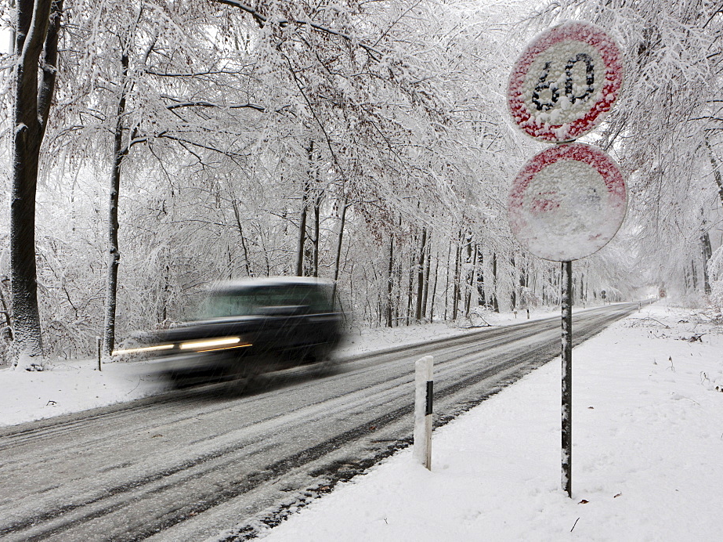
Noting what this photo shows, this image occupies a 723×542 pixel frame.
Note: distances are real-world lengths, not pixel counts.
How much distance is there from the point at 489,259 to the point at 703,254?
17284 mm

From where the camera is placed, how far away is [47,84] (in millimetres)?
9729

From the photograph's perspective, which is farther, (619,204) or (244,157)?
(244,157)

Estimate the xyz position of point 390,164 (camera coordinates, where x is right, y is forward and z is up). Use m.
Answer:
(0.69, 10.41, 2.53)

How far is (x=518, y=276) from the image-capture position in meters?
38.1

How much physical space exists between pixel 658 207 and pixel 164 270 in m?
17.8

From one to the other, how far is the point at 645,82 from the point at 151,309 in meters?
19.1

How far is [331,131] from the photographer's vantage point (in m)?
11.2

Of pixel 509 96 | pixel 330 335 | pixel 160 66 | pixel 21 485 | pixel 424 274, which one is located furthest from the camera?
pixel 424 274

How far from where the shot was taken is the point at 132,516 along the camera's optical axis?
10.5 ft

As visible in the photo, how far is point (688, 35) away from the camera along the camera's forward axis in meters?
6.26

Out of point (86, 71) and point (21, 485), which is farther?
point (86, 71)

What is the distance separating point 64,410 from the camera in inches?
265

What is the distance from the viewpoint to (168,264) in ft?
62.2

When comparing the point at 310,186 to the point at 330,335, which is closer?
the point at 330,335

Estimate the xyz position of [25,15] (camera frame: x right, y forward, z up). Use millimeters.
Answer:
(-6998, 9318, 5330)

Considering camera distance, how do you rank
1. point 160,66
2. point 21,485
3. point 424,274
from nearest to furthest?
point 21,485, point 160,66, point 424,274

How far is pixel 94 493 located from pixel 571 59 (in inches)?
192

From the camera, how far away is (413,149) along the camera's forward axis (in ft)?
36.1

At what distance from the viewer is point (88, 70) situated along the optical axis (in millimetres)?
9698

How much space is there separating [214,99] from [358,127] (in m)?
6.53

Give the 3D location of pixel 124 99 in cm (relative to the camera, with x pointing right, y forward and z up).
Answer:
(-655, 1231, 473)

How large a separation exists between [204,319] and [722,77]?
10.9 metres
